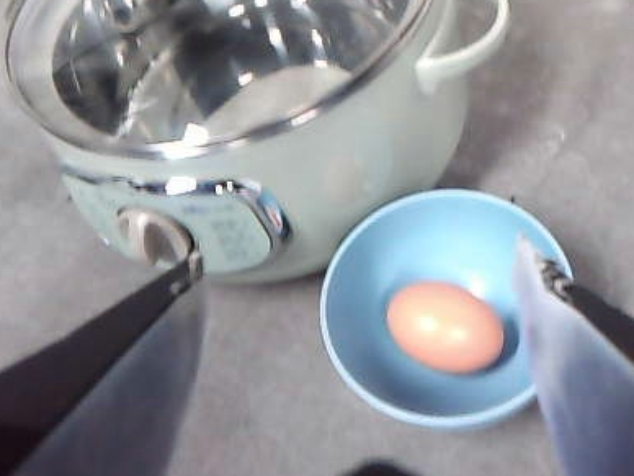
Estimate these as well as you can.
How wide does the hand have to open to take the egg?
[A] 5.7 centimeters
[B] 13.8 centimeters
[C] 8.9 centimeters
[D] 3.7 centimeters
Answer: A
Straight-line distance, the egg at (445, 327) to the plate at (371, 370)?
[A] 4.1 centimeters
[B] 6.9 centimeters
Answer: A
